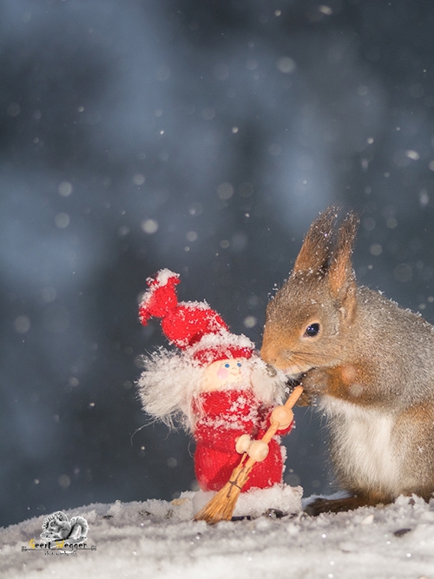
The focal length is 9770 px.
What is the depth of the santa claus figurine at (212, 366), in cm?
590.3
